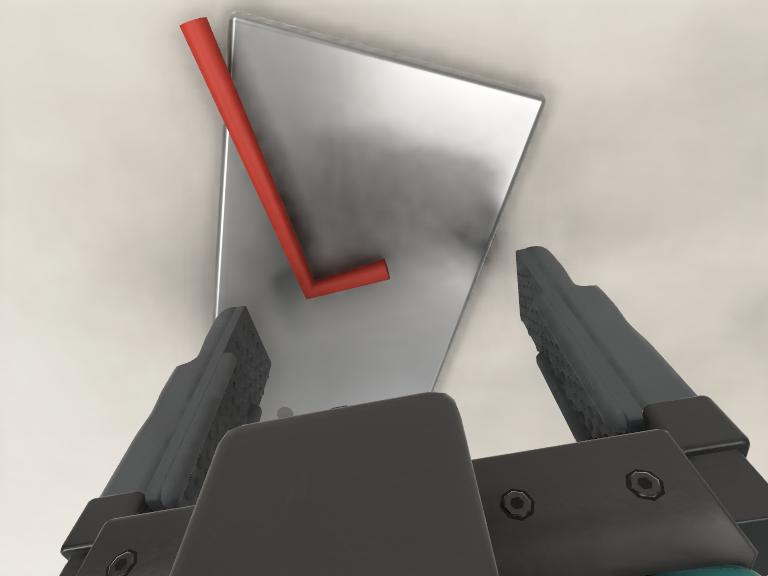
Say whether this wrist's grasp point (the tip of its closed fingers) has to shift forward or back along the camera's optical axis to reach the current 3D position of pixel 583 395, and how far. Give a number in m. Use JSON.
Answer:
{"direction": "back", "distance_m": 0.054}

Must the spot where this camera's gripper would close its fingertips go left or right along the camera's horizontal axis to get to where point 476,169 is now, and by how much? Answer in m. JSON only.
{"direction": "right", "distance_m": 0.031}

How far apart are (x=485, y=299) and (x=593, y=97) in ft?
0.271

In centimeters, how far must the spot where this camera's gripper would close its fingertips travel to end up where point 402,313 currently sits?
2.0

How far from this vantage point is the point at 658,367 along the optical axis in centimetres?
9.0

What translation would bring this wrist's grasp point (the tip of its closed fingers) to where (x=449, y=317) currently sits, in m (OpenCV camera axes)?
(0.026, 0.004, 0.020)

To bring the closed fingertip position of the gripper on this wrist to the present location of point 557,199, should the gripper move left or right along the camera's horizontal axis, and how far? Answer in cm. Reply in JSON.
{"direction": "right", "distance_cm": 6.4}

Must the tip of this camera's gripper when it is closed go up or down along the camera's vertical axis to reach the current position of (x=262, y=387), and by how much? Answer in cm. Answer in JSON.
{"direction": "down", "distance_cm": 2.7}

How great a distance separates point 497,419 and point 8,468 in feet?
0.833

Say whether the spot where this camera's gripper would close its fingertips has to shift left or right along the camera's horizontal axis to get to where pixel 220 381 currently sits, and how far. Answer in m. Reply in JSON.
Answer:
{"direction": "left", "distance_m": 0.046}

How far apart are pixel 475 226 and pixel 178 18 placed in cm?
11.5

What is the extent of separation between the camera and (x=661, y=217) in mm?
167

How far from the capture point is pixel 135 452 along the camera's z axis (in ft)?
0.335

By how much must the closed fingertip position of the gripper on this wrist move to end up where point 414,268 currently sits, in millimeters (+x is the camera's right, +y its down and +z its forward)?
(11, -16, 8)

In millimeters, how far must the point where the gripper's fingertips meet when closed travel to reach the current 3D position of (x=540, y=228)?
68

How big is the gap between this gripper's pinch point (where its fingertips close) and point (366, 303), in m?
0.017

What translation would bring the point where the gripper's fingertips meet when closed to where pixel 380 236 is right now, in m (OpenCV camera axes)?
(-0.002, -0.027, 0.001)

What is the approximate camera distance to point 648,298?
186 millimetres

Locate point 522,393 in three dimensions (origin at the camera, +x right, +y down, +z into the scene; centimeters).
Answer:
(6.7, 5.1, 21.1)

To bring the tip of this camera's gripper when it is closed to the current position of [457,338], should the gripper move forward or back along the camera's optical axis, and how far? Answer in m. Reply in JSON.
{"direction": "forward", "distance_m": 0.036}
